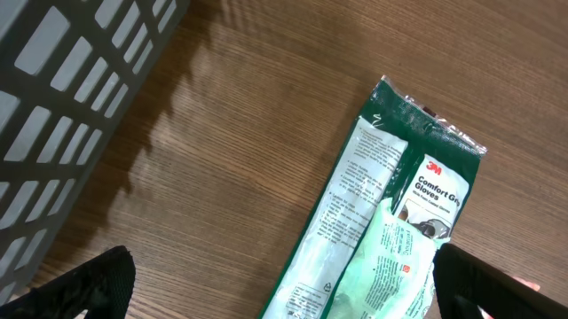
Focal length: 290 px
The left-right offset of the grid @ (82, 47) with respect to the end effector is ten centimetres left.
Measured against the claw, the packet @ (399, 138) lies right.
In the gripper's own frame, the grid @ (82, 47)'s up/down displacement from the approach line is six centimetres up.
